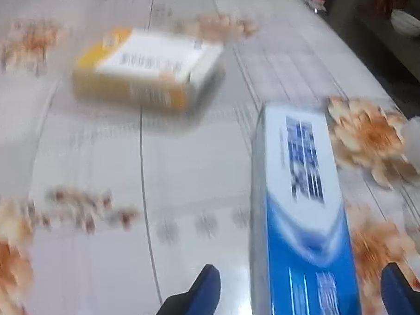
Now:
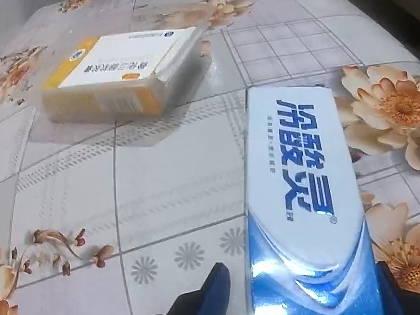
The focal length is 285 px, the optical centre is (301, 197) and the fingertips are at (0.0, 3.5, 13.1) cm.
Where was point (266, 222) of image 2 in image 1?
[278, 200]
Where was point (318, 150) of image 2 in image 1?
[314, 159]
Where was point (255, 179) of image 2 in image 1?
[270, 171]
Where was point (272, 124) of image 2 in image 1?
[283, 135]
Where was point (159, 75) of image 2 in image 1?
[193, 82]
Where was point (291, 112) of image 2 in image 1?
[296, 129]
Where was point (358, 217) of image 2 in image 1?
[339, 208]
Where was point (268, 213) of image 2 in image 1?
[280, 195]
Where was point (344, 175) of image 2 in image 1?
[331, 179]
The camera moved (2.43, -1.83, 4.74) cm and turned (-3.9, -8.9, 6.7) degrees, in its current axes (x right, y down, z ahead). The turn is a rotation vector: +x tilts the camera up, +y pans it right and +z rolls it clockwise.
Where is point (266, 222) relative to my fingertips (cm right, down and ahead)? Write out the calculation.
Match in image 1: (278, 200)
Lens distortion: small
With the camera's turn undone = (278, 200) rotated by (3.9, 8.9, -6.7) degrees = (322, 181)
Parallax in x = 322 - 266 = 56 px
Pixels from centre = 322 - 301 = 21 px
Depth = (focal length * move right - pixels from centre * move ahead) / parallax = (285 * 2.43 - 21 * 4.74) / 56 = (692.55 - 99.54) / 56 = 593.01 / 56 = 10.6 cm
Right of the camera = (x - centre x) * depth / focal length = (266 - 301) * 10.6 / 285 = -1.3 cm
Down from the camera = (y - centre y) * depth / focal length = (222 - 197) * 10.6 / 285 = 0.9 cm
From the fingertips = (right, down, depth) - fingertips = (-1.3, 0.9, 10.6) - (0.0, 3.5, 13.1) = (-1.3, -2.6, -2.5) cm
Between the fingers? no
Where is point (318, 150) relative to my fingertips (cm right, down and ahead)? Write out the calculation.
Match in image 1: (314, 159)
Lens distortion: small
With the camera's turn undone = (314, 159) rotated by (3.9, 8.9, -6.7) degrees = (354, 134)
Parallax in x = 354 - 318 = 36 px
Pixels from centre = 354 - 301 = 53 px
Depth = (focal length * move right - pixels from centre * move ahead) / parallax = (285 * 2.43 - 53 * 4.74) / 36 = (692.55 - 251.22) / 36 = 441.33 / 36 = 12.3 cm
Right of the camera = (x - centre x) * depth / focal length = (318 - 301) * 12.3 / 285 = 0.7 cm
Down from the camera = (y - centre y) * depth / focal length = (150 - 197) * 12.3 / 285 = -2.0 cm
From the fingertips = (right, down, depth) - fingertips = (0.7, -2.0, 12.3) - (0.0, 3.5, 13.1) = (0.7, -5.5, -0.8) cm
Between the fingers? no
